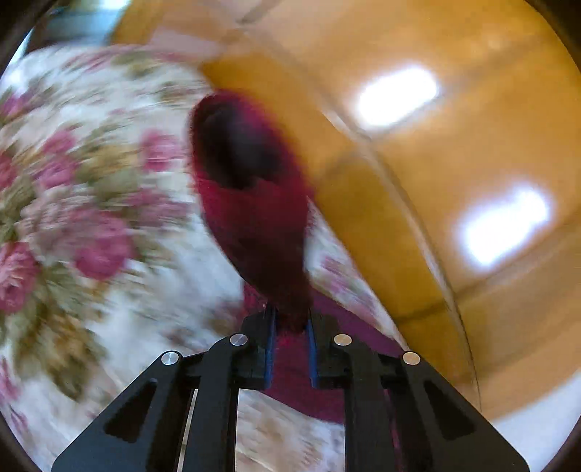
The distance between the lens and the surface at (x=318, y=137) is 41.4 cm.
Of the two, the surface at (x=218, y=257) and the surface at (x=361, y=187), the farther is the surface at (x=361, y=187).
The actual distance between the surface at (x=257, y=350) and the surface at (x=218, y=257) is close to 14.9 cm.
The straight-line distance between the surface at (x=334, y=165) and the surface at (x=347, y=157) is 3.1 cm.
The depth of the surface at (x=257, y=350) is 7.5 cm.
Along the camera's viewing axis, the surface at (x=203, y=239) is 20.5 cm out.
